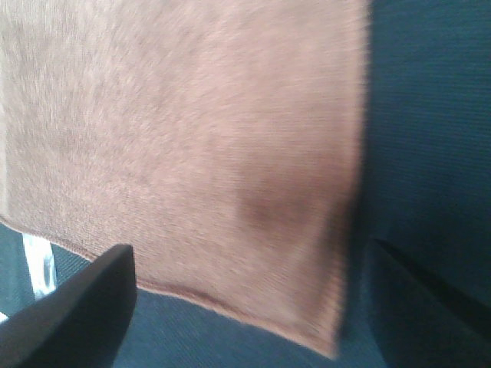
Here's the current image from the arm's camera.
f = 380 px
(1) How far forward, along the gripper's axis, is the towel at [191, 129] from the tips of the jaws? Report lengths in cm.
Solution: The towel at [191, 129] is 6 centimetres ahead.
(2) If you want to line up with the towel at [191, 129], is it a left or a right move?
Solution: It's left for the towel at [191, 129].
